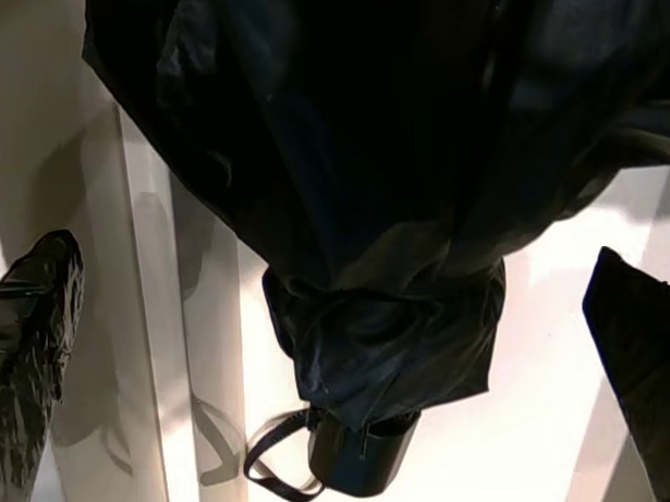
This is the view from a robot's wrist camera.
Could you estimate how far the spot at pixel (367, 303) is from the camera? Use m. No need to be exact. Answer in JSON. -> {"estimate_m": 0.20}
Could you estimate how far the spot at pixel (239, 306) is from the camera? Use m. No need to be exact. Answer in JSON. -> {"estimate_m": 0.27}
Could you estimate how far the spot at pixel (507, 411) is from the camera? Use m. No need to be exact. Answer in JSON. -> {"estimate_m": 0.29}
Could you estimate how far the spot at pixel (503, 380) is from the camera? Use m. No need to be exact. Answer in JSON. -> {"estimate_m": 0.28}
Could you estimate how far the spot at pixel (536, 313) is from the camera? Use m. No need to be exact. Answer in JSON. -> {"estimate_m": 0.26}
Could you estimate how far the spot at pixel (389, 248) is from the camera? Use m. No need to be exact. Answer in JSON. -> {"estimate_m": 0.15}
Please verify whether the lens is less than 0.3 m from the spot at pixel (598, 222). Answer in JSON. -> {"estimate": true}
